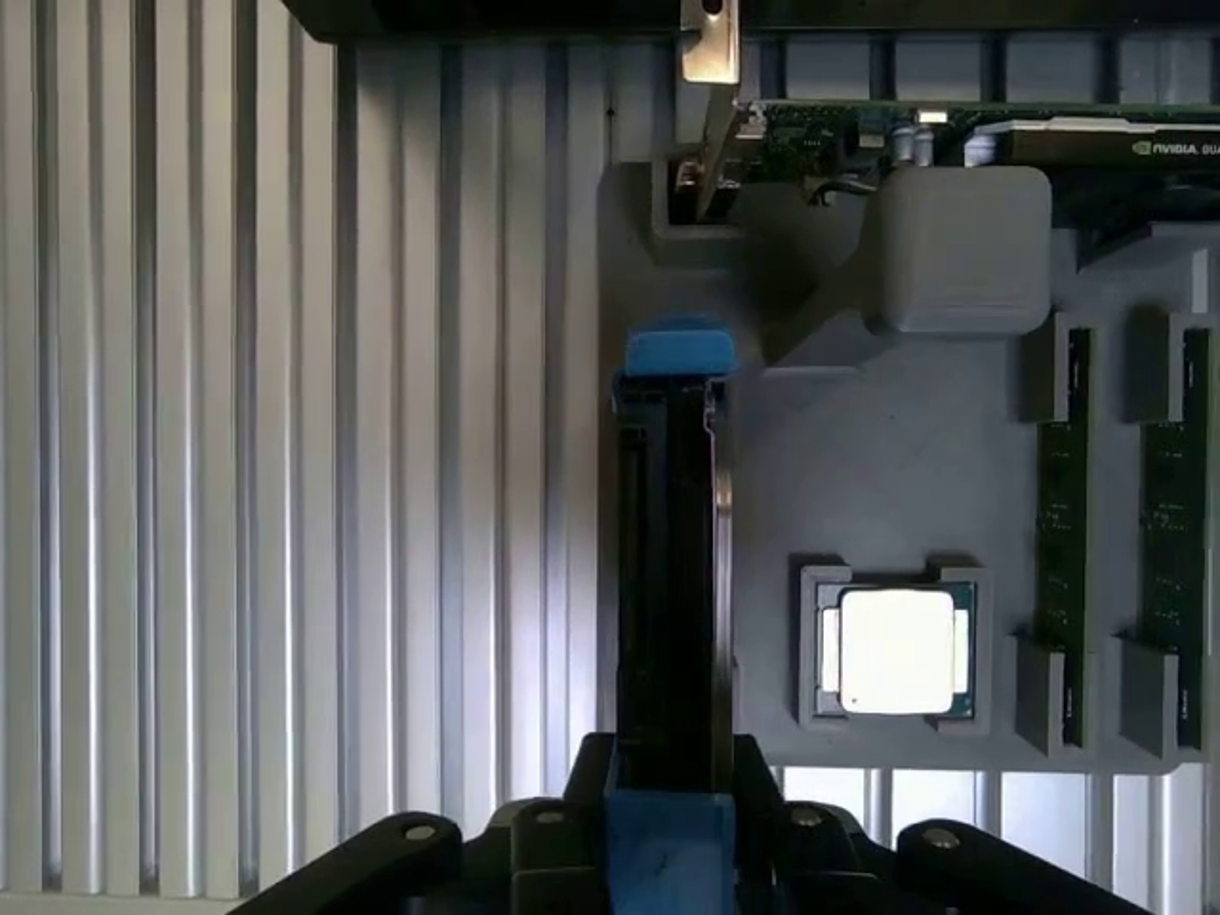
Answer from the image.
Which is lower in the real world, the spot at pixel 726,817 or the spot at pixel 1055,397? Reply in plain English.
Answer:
It's the spot at pixel 1055,397.
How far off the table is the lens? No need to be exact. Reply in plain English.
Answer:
The camera is at 11 inches.
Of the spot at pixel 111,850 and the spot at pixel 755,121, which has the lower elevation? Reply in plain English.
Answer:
It's the spot at pixel 111,850.
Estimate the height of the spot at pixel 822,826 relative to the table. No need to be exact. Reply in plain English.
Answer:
It's 7 inches up.
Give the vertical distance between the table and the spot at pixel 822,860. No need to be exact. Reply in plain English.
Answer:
Its height is 7 inches.
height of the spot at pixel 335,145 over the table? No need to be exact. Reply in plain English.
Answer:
Its height is 0 inches.
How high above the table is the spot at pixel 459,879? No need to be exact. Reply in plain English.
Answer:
Its height is 7 inches.
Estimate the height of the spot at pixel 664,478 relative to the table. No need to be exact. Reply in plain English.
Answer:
It's 6 inches up.
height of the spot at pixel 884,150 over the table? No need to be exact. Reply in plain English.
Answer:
Its height is 3 inches.
